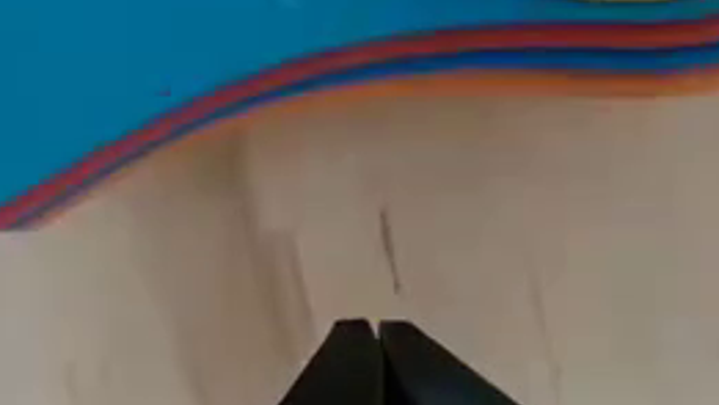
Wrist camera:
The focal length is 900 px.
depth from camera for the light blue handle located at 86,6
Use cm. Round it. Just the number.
9
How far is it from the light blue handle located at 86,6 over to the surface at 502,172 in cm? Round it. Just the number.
8
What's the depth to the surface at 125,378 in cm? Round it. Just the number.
16
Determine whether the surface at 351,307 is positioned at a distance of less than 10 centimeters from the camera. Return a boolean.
false
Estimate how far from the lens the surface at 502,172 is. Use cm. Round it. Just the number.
15
